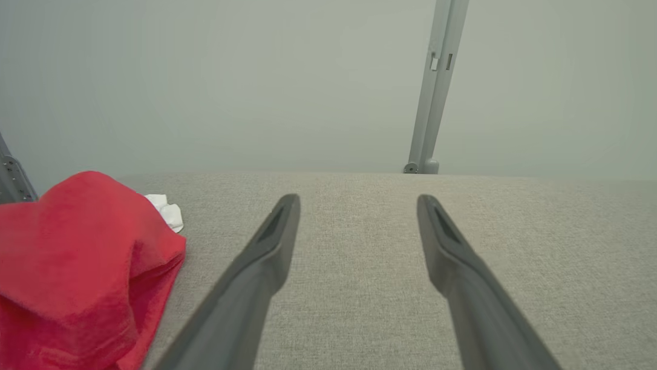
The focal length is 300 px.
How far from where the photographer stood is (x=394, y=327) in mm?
213

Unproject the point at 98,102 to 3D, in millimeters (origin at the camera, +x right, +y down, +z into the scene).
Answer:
(-491, -178, 654)

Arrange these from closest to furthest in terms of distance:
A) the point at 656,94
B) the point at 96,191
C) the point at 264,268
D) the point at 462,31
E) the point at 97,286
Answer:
the point at 264,268 → the point at 97,286 → the point at 96,191 → the point at 462,31 → the point at 656,94

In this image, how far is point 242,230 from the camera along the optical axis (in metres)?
0.30

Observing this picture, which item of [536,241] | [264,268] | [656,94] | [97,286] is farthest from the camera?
[656,94]

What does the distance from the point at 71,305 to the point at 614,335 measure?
0.37 metres

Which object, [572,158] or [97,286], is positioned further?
[572,158]

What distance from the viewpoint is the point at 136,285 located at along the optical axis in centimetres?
22.4

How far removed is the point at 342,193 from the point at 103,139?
63.2 centimetres

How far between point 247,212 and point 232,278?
10.61 inches

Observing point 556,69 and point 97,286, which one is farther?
point 556,69

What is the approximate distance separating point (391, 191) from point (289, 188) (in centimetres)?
13.2

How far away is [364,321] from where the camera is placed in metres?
0.22

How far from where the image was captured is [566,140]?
728 mm

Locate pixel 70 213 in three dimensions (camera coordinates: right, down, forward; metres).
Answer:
(-0.193, 0.021, 0.228)

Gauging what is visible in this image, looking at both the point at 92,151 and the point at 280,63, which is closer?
the point at 280,63

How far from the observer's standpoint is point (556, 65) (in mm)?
635

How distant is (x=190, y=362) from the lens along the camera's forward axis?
0.06 metres

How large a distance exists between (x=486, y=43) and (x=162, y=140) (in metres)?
0.76

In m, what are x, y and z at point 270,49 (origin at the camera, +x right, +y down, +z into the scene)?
(-0.117, -0.274, 0.610)

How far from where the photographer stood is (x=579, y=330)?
209mm

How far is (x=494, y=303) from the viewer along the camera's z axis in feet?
0.20

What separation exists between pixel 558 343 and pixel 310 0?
630 mm
